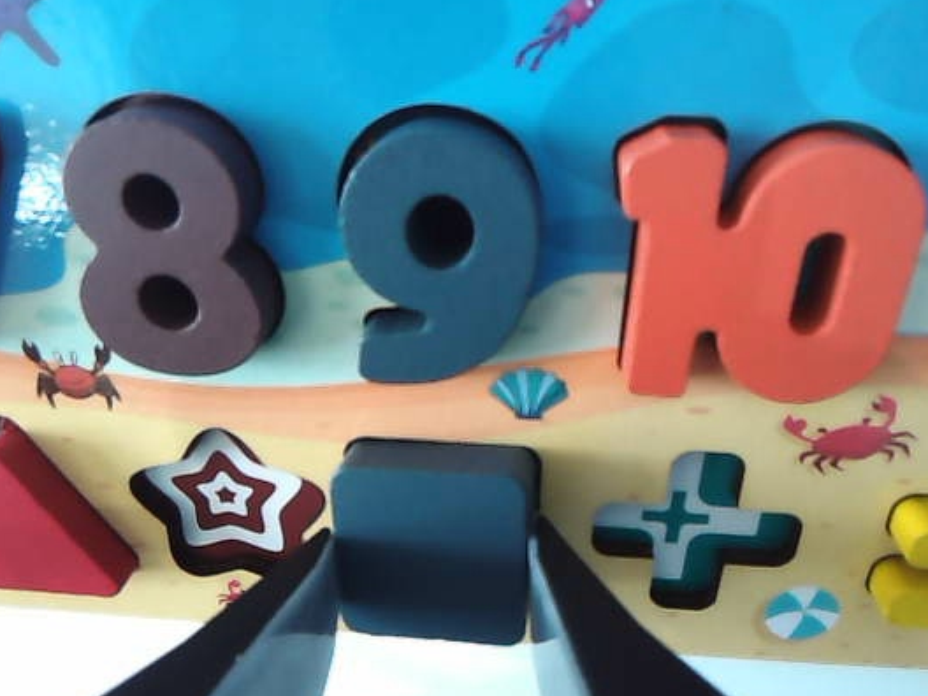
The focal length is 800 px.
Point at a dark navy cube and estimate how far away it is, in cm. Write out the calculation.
Position in the image: (435, 542)
Opposite edges: (423, 639), (439, 441)
Apparent span = sqrt((439 - 423)^2 + (639 - 441)^2) = 199 px
Physical span: about 3.1 cm
Distance from the camera = focal length * physical span / apparent span = 800 * 3.1 / 199 = 12.5 cm
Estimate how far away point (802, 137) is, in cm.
10.5
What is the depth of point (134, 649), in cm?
17.4
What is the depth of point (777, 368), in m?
0.116
